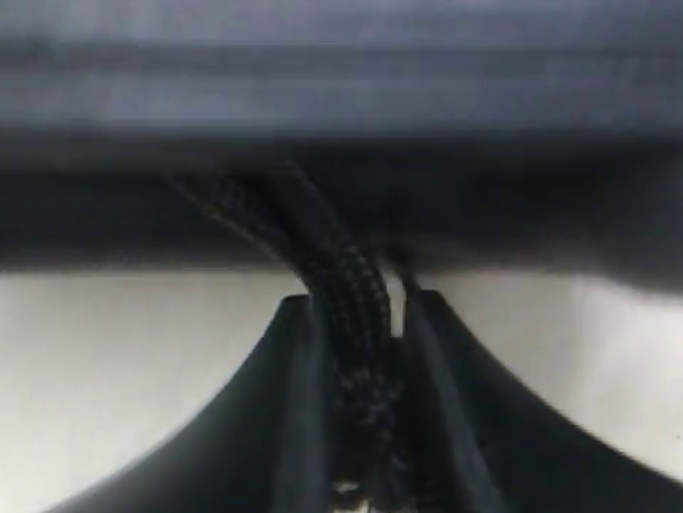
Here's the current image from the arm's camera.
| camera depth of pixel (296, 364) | 92 millimeters |
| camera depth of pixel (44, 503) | 255 millimeters |
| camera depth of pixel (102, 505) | 62 millimeters |
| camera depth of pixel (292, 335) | 101 millimeters |
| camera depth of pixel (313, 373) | 93 millimeters |
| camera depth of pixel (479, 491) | 62 millimeters |
